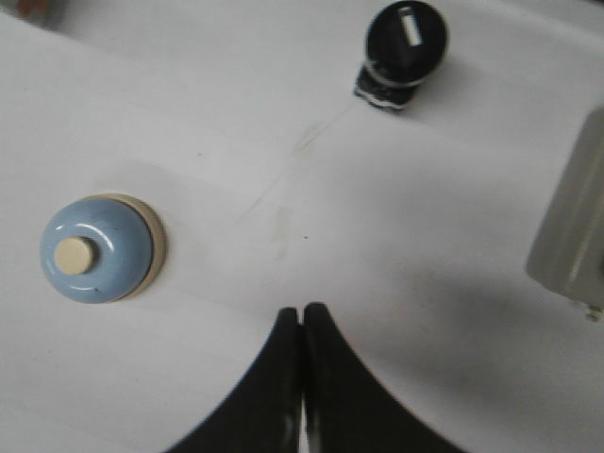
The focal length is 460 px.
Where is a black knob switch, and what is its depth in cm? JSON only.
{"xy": [406, 46], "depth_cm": 20.0}
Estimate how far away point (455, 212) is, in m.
0.269
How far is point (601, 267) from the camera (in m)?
0.215
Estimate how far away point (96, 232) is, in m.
0.244
